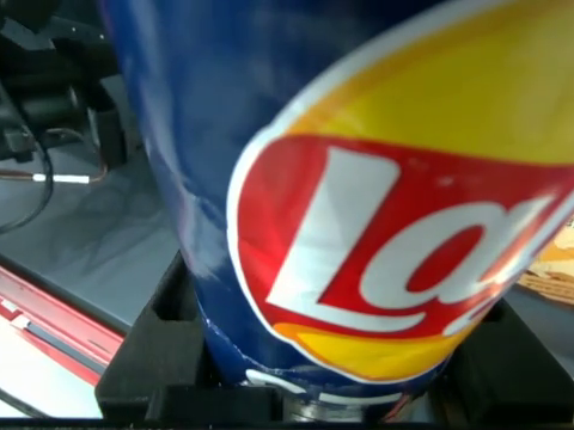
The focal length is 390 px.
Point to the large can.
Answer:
[386,215]

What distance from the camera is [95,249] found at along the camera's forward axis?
0.375 metres

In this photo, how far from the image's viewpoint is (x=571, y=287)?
272 mm

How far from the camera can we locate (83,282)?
0.353 meters

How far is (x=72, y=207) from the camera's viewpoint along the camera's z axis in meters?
0.409

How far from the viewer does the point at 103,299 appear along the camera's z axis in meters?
0.342

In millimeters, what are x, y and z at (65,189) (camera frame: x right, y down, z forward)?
(-243, -28, 425)

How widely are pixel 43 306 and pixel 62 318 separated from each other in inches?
0.96

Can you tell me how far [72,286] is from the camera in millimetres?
350

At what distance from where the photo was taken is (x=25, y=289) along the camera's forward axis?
0.357 m

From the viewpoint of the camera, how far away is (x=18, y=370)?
128.8 centimetres

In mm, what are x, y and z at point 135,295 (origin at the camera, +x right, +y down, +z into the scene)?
(-133, 71, 342)

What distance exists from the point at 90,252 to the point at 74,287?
0.121 ft

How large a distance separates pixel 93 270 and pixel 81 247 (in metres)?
0.033

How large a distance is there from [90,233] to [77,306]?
0.078m
